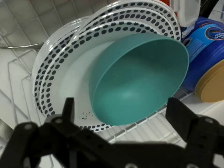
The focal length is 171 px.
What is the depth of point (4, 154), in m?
0.085
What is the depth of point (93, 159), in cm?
8.0
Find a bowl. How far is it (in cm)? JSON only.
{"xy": [140, 77], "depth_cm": 33.2}
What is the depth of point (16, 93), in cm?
37.1
